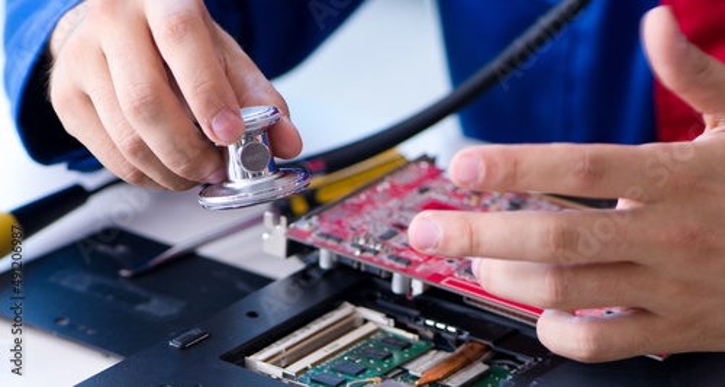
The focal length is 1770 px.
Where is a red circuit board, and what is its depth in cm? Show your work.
Location: (392, 216)
Edges: (299, 219), (563, 207)
Apparent span = sqrt((563 - 299)**2 + (219 - 207)**2) = 264 px
Real span ~ 11.5 cm
Distance from the camera = focal length * real span / apparent span = 1770 * 11.5 / 264 = 77.1 cm
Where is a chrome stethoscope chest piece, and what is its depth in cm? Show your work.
Location: (253, 167)
Edges: (235, 207), (279, 110)
Apparent span = sqrt((279 - 235)**2 + (207 - 110)**2) = 107 px
Real span ~ 4.0 cm
Distance from the camera = focal length * real span / apparent span = 1770 * 4.0 / 107 = 66.2 cm
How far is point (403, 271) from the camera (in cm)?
72.5
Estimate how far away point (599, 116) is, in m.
0.961
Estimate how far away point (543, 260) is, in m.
0.619
